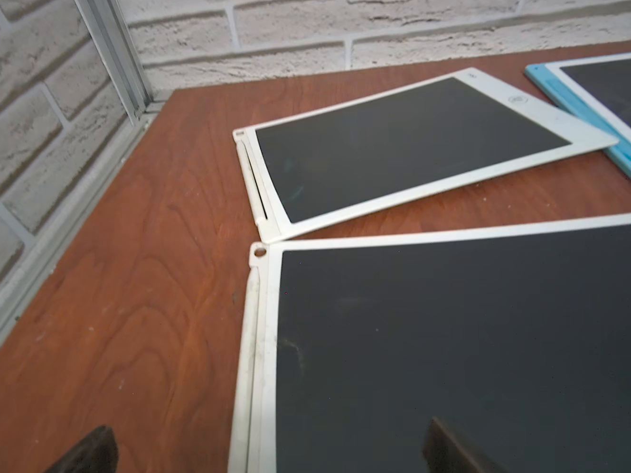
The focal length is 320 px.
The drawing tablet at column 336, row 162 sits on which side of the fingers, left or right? right
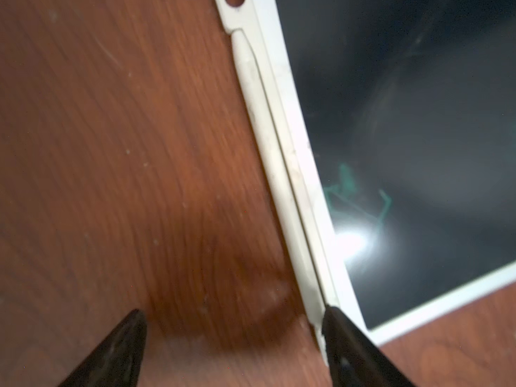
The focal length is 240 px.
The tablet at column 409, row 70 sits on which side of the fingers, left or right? right
